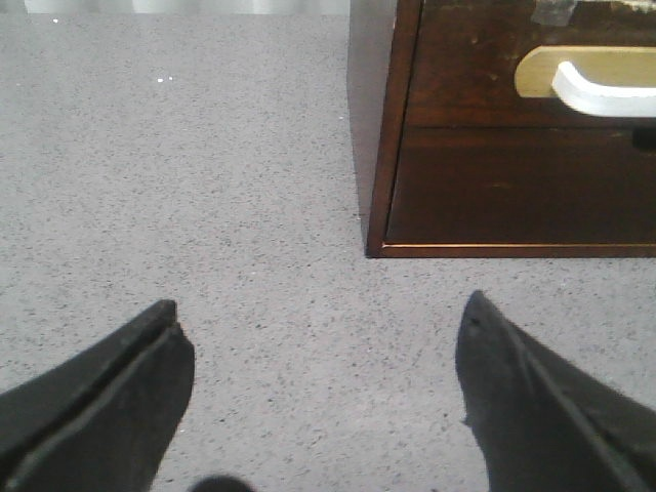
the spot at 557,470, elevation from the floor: 20.2 centimetres
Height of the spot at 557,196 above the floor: 6.1 centimetres
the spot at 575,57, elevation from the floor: 16.0 centimetres
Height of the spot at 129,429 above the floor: 19.7 centimetres
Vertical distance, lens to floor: 28.0 centimetres
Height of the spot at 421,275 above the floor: 0.0 centimetres
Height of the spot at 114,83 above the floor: 0.0 centimetres
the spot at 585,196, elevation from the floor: 6.1 centimetres
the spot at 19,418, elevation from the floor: 21.4 centimetres
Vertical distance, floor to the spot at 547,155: 9.5 centimetres
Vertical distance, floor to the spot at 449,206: 5.2 centimetres
